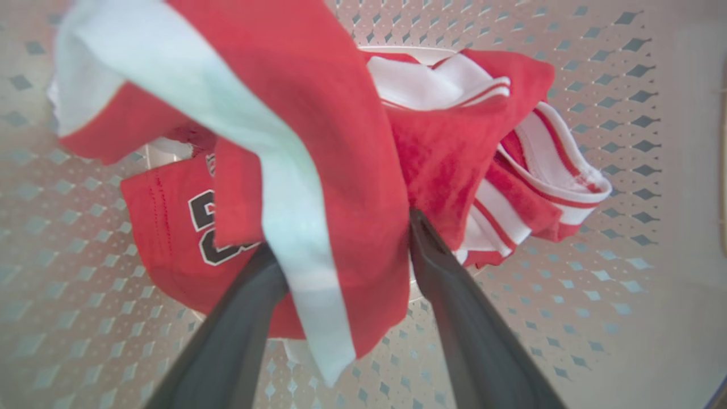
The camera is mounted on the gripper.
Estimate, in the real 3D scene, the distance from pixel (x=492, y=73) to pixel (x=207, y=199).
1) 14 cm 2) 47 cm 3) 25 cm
1
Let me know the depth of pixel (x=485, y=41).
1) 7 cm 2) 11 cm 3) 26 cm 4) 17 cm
4
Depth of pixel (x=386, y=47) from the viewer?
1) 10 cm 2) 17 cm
2
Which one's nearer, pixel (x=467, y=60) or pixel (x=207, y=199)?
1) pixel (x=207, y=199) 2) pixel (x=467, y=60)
2
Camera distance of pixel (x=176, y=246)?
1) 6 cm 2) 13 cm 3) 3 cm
2
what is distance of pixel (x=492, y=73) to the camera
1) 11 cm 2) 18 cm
1
